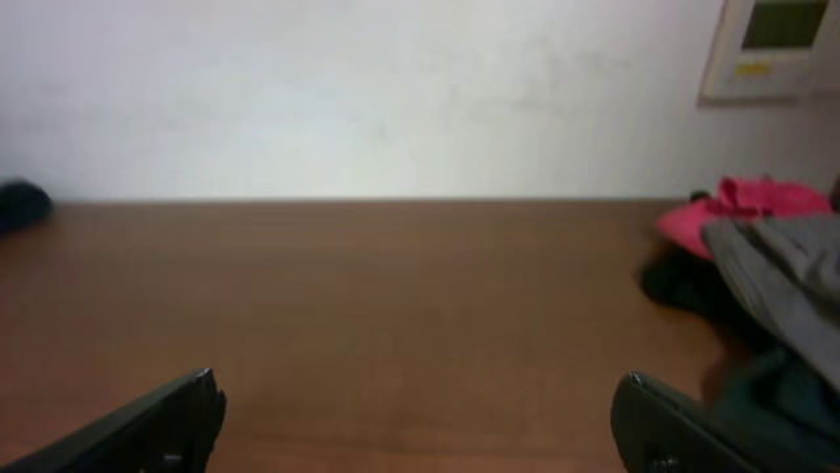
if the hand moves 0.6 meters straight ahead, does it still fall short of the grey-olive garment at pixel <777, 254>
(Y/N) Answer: N.
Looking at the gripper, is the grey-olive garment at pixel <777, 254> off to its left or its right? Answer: Right.
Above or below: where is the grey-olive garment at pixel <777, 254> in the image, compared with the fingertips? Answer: Above.
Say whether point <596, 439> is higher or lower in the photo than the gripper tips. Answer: Lower.
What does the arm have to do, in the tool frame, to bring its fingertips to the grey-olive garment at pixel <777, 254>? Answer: 0.292 meters to the right, 0.085 meters down, 0.235 meters forward.
